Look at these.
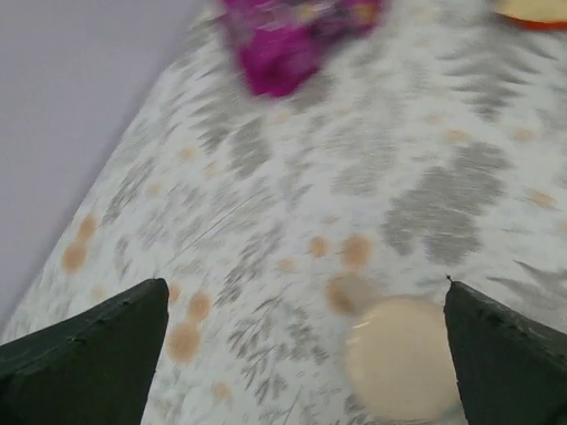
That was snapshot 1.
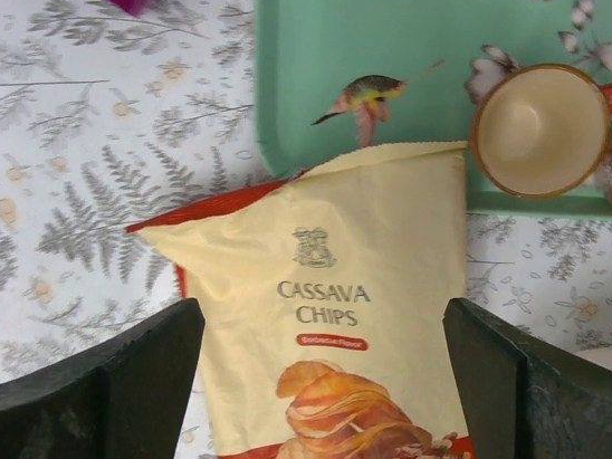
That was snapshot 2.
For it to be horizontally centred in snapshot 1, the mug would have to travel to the left.
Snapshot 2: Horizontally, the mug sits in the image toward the right.
